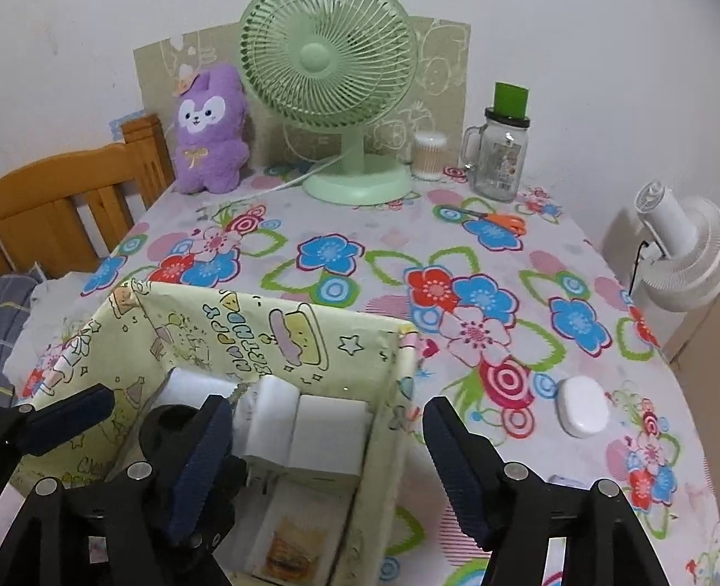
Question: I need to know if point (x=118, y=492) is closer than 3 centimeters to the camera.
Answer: nope

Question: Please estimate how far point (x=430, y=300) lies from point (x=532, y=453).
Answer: around 17.1 centimeters

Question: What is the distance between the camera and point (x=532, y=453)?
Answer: around 21.1 centimeters

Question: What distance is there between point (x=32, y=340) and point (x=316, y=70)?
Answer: around 55.6 centimeters

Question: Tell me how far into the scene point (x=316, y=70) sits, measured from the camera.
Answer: around 31.6 centimeters

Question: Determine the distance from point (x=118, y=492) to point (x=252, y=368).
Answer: around 16.0 centimeters

